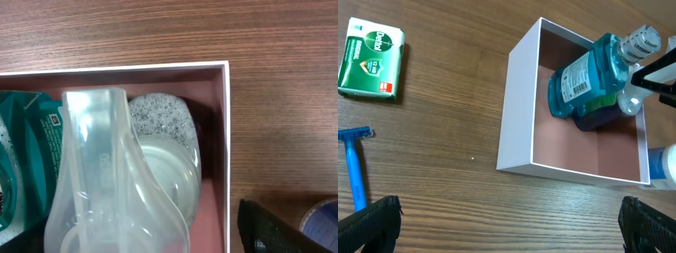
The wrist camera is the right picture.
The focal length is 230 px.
Work out how far the gripper fingertips are from the container at <517, 112>. Answer in centimeters. Use a full sentence.
The gap between the jaw tips and the container at <517, 112> is about 19.8 cm.
For the tool to point directly at the green soap box at <371, 57>, does it move up or down in the camera picture? Use a full sentence.
To aim directly at the green soap box at <371, 57>, the end effector must shift, in its own camera frame, up.
What lateral correction lines the TCP up with the blue razor at <353, 165>, in centimeters? Use a full sentence.
With respect to the gripper tips, the lateral displacement of the blue razor at <353, 165> is 15.9 cm left.
Do you know how far the fingertips are from the dark purple bottle at <606, 117>, in centimeters? Use a full sentence.
The dark purple bottle at <606, 117> lies roughly 28.9 cm from the fingertips.
how far do the fingers have to go forward to get to the green soap box at <371, 57>
Answer in centimeters. Use a full sentence.
Only counting the approach direction, the green soap box at <371, 57> is forward of the fingertip plane by 18.7 cm.
How far forward must the end effector still travel before its fingertips come level with the blue razor at <353, 165>, in centimeters? Use a full sentence.
The blue razor at <353, 165> lies ahead of the gripper tips, along the gripper axis, by 11.8 cm.
